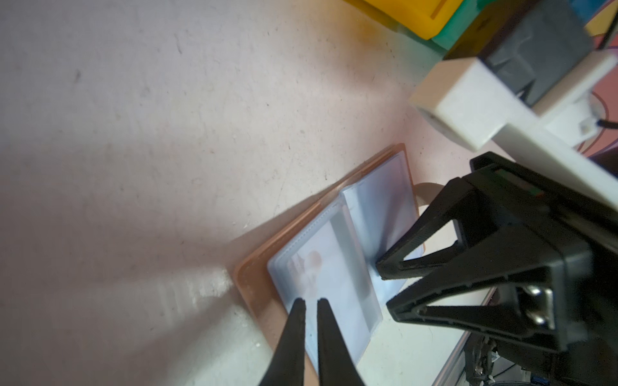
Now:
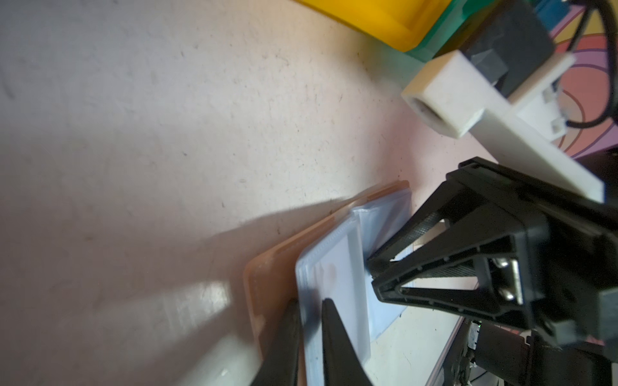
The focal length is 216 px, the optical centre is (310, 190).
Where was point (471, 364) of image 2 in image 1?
[493, 353]
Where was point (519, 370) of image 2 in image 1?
[546, 359]
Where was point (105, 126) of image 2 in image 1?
[226, 77]
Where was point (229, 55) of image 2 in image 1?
[298, 36]
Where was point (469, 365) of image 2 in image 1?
[491, 353]
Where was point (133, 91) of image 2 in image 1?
[242, 55]
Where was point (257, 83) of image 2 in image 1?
[315, 58]
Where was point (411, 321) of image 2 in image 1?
hidden
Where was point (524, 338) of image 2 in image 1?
hidden
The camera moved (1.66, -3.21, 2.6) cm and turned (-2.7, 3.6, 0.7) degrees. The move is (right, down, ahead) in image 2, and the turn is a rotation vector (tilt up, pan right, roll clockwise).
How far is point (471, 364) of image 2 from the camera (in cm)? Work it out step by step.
In image 1: (493, 353)
Lens distortion: small, but non-square pixels can throw off triangulation
Depth by eye ≈ 32.4 cm
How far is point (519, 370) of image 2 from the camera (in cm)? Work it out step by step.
In image 1: (546, 359)
Lens distortion: small, but non-square pixels can throw off triangulation
Depth by eye ≈ 28.4 cm
